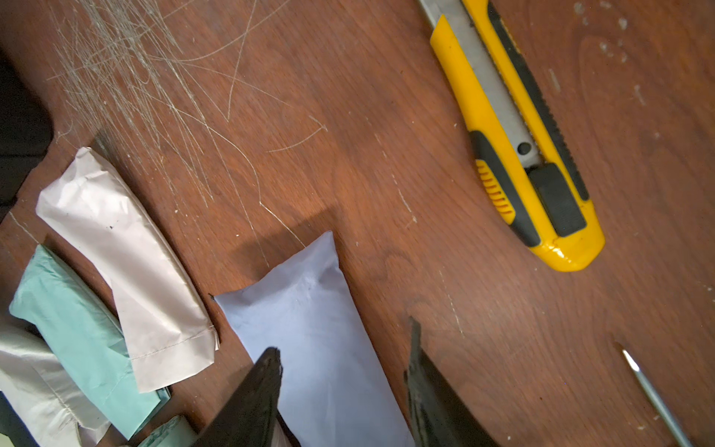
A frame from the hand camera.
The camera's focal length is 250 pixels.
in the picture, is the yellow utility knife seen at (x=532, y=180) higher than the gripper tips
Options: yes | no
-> yes
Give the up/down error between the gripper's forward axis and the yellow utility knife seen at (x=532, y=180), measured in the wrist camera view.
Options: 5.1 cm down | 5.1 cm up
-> 5.1 cm up
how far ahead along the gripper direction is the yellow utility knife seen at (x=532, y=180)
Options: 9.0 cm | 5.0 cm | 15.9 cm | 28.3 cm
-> 5.0 cm
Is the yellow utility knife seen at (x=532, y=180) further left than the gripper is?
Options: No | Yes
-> No
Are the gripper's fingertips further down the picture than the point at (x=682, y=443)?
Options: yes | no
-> no
